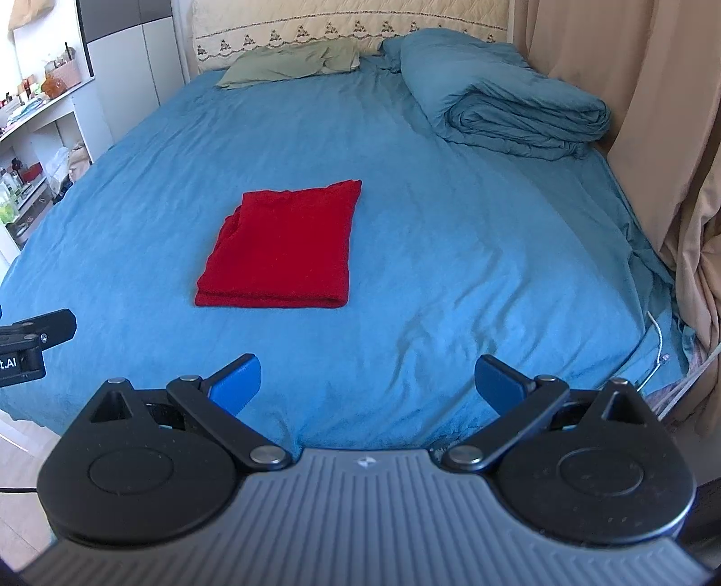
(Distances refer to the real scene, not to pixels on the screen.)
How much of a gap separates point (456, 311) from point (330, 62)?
4.581 feet

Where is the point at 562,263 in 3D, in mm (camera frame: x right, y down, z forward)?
(349, -36, 527)

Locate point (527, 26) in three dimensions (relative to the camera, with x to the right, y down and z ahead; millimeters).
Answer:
(707, -1120, 1022)

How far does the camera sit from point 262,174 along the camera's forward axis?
0.728 m

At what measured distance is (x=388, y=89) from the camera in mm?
1154

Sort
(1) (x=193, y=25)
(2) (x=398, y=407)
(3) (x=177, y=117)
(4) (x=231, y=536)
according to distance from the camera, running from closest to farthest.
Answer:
(4) (x=231, y=536)
(2) (x=398, y=407)
(3) (x=177, y=117)
(1) (x=193, y=25)

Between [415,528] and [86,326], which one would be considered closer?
[415,528]

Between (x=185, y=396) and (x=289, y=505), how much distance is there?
0.156ft

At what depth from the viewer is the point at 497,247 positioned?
1.819 ft

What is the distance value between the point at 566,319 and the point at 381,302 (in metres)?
0.290

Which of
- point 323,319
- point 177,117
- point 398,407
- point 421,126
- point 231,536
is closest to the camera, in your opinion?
point 231,536

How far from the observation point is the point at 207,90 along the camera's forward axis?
4.382ft

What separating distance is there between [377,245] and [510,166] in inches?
17.40

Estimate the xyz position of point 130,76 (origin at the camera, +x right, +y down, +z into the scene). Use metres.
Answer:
(-1.191, -1.047, 1.150)

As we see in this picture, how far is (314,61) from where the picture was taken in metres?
1.318

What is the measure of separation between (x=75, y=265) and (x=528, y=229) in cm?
94.4

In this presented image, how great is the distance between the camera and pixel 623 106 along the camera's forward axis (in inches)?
25.05

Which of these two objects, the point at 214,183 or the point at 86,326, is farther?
the point at 214,183

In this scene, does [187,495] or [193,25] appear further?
[193,25]

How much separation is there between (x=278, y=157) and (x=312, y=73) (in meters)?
0.843

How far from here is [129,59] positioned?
1.100m

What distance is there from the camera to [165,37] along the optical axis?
53.61 inches

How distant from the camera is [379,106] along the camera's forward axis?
1020mm
